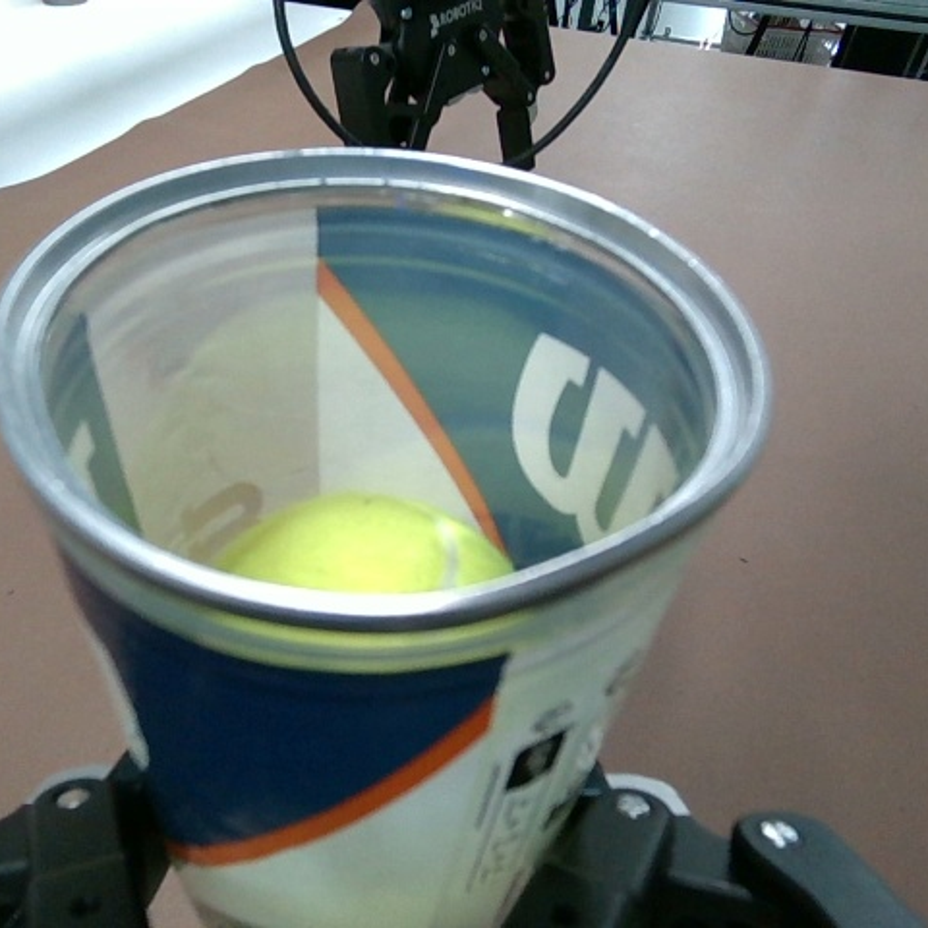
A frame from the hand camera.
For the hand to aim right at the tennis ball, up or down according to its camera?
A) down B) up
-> B
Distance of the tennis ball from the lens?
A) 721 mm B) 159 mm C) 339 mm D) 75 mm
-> B
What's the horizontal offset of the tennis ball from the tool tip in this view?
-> left 5 mm
